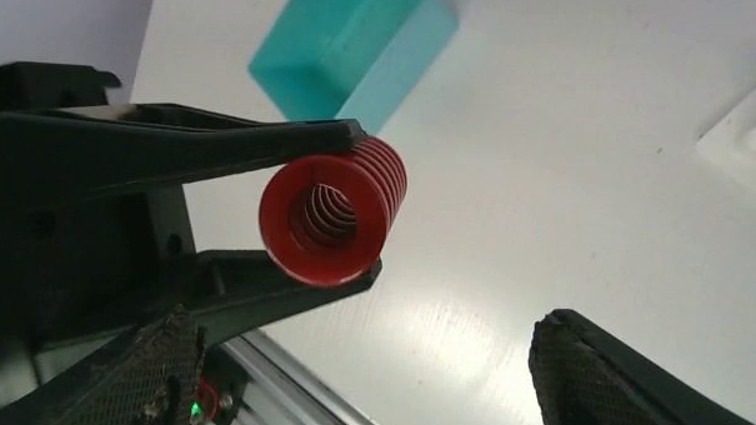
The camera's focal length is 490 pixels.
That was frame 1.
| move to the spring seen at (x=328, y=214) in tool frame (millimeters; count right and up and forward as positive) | [-8, 10, 28] |
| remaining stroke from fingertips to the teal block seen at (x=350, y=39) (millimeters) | 367 |
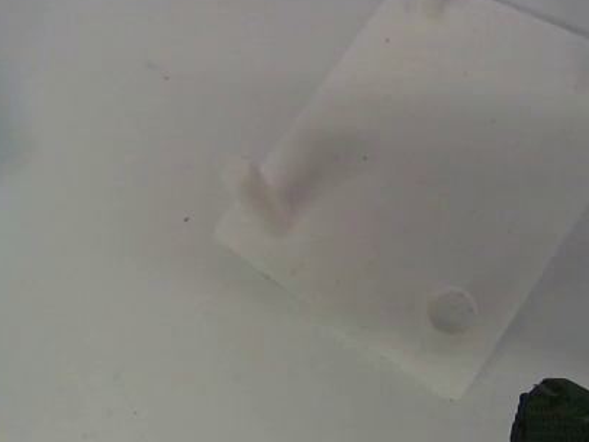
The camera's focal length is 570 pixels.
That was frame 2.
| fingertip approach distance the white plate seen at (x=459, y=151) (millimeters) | 161 |
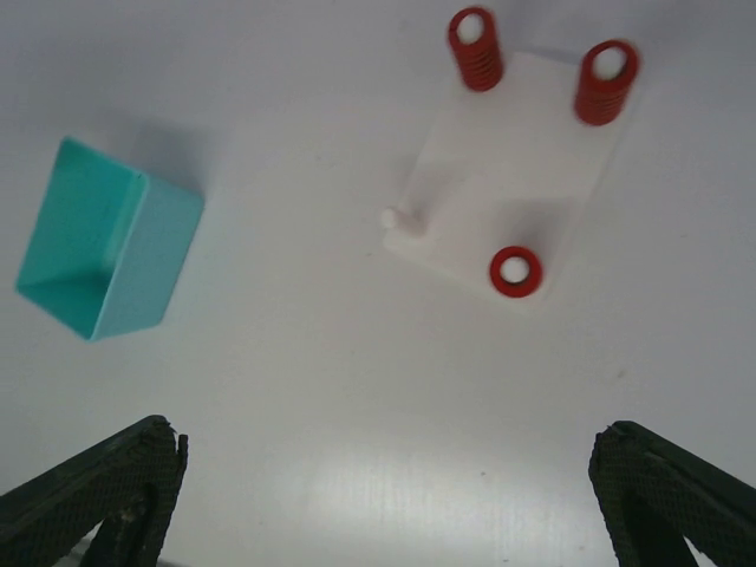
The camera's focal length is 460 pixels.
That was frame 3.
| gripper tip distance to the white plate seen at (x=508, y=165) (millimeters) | 270 |
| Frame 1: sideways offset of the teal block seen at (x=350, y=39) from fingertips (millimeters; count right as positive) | -7 |
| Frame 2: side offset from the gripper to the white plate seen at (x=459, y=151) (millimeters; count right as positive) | 93 |
